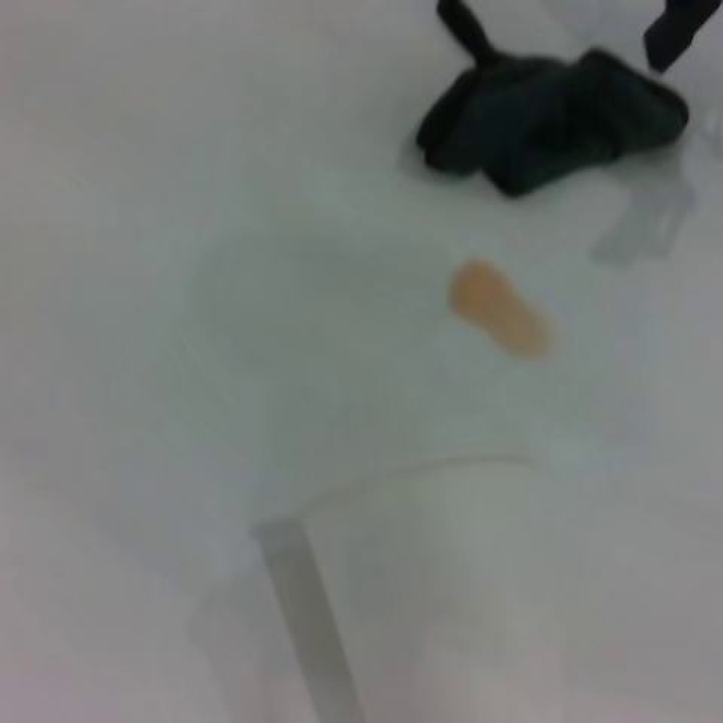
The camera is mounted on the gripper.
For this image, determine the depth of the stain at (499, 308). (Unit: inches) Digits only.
14.6
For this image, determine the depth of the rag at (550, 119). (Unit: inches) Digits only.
15.9
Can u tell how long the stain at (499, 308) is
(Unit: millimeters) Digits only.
48
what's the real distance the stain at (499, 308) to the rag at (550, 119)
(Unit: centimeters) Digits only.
9.4
